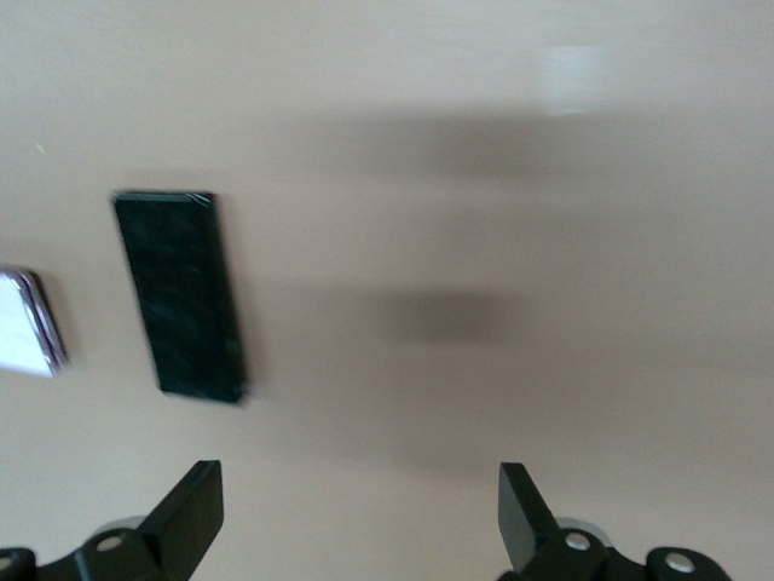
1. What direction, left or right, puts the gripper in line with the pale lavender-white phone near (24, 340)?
left
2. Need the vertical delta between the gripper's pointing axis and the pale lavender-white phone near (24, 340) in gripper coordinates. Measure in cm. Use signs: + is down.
-0.7
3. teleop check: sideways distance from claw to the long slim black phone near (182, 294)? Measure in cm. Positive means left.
+13.8
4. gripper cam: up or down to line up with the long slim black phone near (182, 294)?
up
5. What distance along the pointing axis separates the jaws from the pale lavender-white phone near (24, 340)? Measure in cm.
21.4
